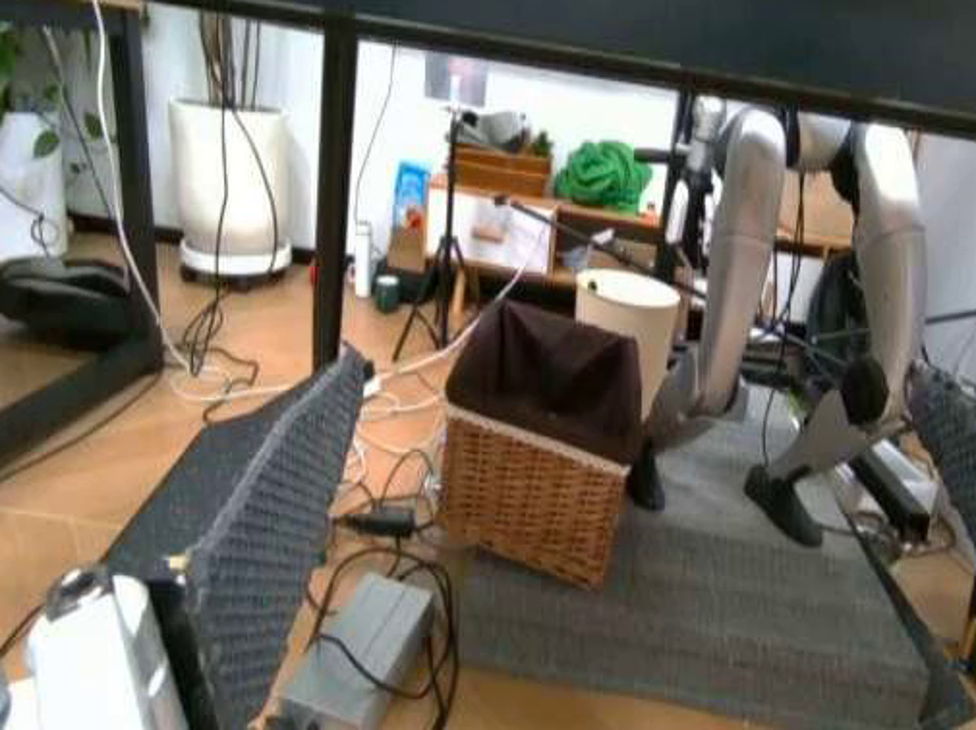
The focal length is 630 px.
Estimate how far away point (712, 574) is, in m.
1.127
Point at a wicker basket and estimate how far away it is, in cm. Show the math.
Position in the image: (526, 495)
Edge pixels: (443, 468), (612, 528)
Span in the image = sqrt((612 - 443)^2 + (528 - 468)^2) = 179 px
Real span ≈ 28.9 cm
Depth = focal length * real span / span in the image = 630 * 28.9 / 179 = 101.7 cm
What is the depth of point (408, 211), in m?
2.467
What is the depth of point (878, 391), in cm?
107.8
